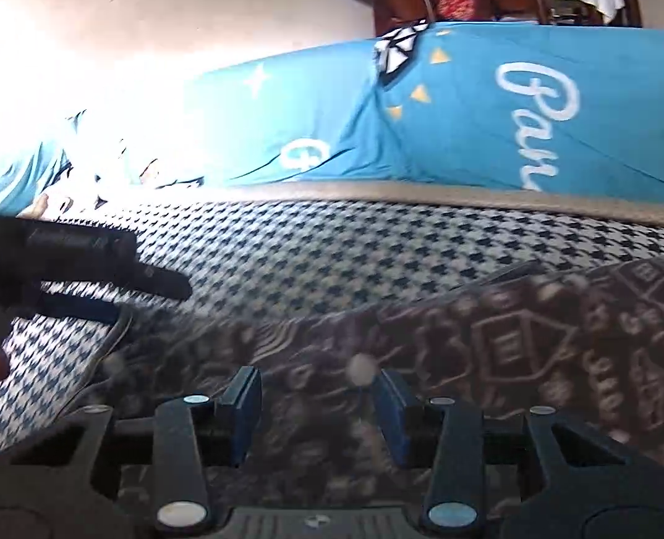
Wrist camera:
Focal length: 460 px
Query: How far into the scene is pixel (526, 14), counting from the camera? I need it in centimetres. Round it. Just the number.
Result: 142
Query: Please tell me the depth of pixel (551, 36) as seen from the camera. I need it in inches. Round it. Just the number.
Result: 15
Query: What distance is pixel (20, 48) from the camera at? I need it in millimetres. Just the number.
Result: 933
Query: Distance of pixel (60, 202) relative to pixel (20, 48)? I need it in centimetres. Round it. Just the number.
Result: 58
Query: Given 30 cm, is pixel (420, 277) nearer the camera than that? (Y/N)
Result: N.
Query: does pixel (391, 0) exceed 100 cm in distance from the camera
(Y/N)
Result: Y.
